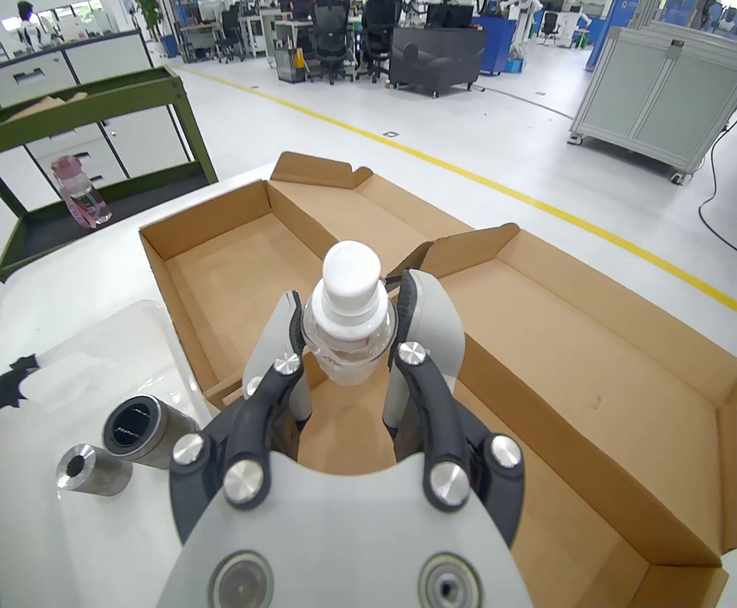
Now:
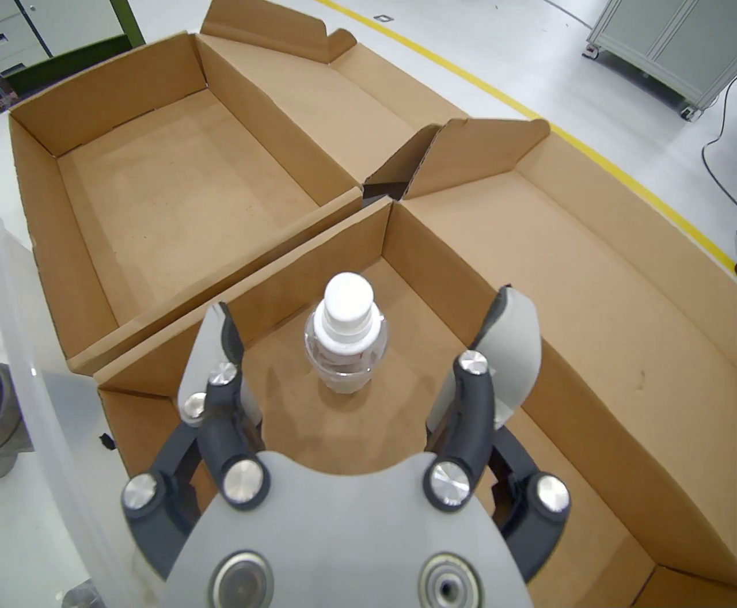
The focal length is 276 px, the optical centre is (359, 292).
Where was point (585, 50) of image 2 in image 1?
[569, 139]
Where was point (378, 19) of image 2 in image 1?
[387, 135]
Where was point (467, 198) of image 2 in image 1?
[457, 282]
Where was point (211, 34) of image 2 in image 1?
[276, 180]
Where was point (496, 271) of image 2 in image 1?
[477, 330]
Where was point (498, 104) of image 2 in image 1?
[496, 194]
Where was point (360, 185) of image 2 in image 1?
[383, 279]
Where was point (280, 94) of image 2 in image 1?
[327, 221]
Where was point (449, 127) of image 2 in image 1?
[437, 242]
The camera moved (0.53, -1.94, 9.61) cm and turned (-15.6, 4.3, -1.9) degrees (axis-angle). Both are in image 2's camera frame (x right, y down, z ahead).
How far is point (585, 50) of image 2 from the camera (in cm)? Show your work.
Match in image 1: (569, 139)
Lens distortion: too large to triangulate
Depth by eye ≈ 171.4 cm
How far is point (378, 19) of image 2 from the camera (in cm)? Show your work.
Match in image 1: (387, 135)
Lens distortion: too large to triangulate
Depth by eye ≈ 173.5 cm
